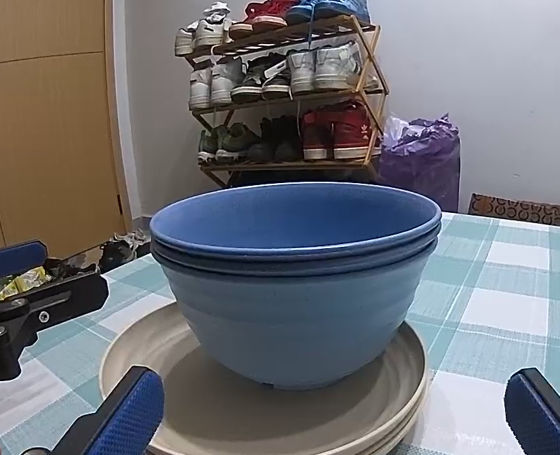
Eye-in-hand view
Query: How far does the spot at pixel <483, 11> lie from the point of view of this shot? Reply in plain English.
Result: Measured from the camera, the spot at pixel <483, 11> is 1042 millimeters away.
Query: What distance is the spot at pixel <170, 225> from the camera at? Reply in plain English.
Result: From the viewpoint of this photo, the spot at pixel <170, 225> is 246 millimeters away.
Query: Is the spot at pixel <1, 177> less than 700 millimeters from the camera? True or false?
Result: False.
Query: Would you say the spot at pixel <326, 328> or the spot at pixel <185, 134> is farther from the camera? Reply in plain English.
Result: Looking at the spot at pixel <326, 328> and the spot at pixel <185, 134>, the one further back is the spot at pixel <185, 134>.
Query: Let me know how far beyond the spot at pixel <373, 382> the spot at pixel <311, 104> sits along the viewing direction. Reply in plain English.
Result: The depth gap between the spot at pixel <373, 382> and the farther spot at pixel <311, 104> is 1033 millimeters.
